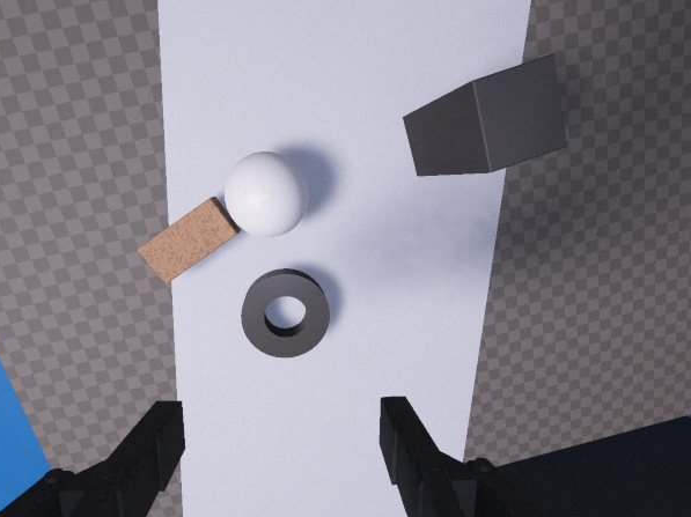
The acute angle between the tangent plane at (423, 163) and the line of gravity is 0°.
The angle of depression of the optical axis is 75°.
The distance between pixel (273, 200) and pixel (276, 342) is 112 mm.
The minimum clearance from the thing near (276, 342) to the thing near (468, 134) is 110 mm.
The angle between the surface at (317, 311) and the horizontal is 0°.
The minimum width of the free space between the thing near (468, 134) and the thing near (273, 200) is 82 mm.
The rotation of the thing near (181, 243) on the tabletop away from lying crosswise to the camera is 33°.
